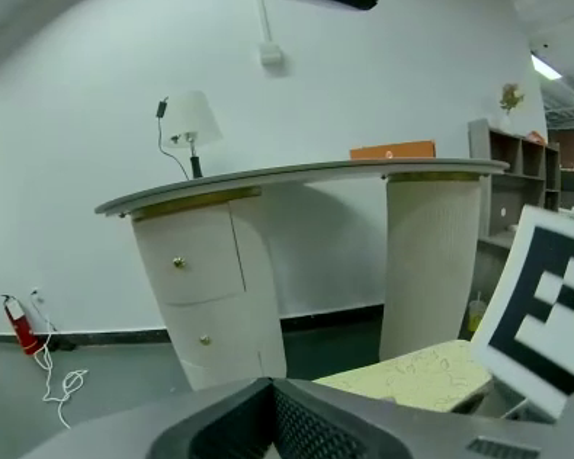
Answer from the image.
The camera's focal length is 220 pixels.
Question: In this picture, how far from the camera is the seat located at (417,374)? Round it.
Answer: 26 cm.

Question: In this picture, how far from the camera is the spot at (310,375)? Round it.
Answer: 77 cm.

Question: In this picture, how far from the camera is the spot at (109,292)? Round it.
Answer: 99 cm.

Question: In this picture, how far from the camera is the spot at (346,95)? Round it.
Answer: 94 cm.

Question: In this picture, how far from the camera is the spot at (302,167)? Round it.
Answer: 45 cm.

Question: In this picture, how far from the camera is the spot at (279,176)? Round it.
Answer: 45 cm.

